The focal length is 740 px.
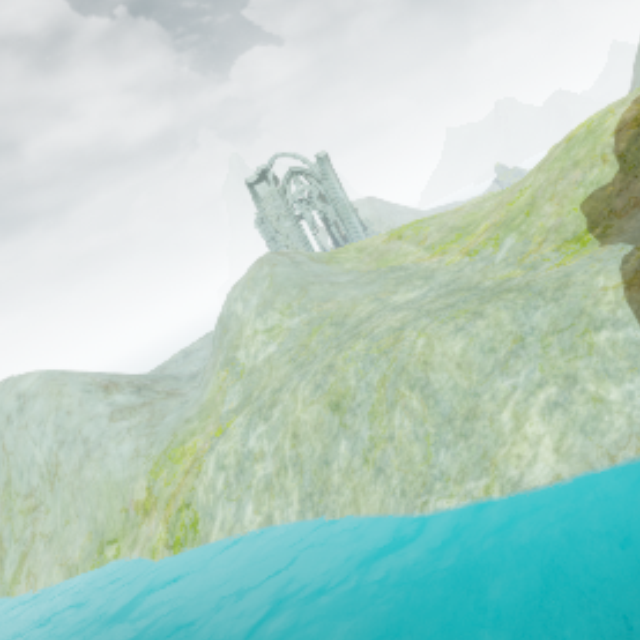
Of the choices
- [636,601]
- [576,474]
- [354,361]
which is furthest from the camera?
[354,361]

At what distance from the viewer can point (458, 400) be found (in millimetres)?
20798

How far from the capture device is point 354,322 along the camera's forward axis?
2911 centimetres

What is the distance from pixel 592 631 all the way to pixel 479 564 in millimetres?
3319

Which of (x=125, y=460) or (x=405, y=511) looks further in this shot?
(x=125, y=460)

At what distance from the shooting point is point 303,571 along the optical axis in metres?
23.0

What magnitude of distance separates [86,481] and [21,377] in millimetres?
9894

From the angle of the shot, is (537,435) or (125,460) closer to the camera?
(537,435)

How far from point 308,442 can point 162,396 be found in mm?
14339

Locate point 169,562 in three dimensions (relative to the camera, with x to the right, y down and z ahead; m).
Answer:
(-5.12, 8.62, 28.31)

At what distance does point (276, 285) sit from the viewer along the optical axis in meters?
34.8

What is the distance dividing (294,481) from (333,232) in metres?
38.7

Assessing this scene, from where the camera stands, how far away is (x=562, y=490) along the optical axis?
16.7m

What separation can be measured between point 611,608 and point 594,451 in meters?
3.51

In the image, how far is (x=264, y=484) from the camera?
26317mm

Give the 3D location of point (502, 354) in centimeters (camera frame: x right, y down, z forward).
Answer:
(524, 96, 2046)

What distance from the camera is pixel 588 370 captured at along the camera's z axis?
18057 millimetres

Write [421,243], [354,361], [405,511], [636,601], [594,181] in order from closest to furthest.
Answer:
[636,601] → [405,511] → [354,361] → [594,181] → [421,243]

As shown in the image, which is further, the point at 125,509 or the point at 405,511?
the point at 125,509

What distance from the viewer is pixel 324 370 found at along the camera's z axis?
1026 inches

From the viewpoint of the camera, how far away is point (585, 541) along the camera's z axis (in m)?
15.6

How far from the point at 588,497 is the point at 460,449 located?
4.24 m

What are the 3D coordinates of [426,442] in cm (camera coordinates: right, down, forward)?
(311, 342, 2086)
